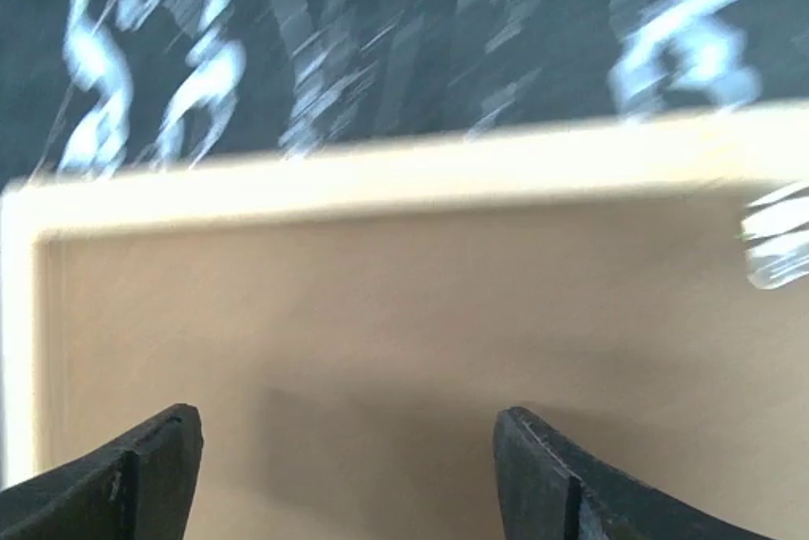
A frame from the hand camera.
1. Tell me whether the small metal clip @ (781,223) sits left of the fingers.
no
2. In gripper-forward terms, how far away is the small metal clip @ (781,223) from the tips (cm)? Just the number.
2.2
